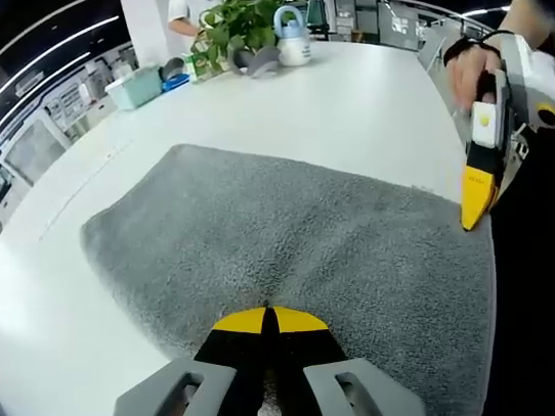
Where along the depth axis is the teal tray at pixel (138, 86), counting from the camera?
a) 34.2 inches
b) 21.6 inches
b
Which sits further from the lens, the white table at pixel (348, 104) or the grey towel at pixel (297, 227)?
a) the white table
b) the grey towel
a
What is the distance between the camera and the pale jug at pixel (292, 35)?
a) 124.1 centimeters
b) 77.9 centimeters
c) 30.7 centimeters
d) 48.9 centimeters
d
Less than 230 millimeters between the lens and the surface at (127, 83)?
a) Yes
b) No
b
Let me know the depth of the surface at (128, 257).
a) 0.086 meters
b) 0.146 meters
b
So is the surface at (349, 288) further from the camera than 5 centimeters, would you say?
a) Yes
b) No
a
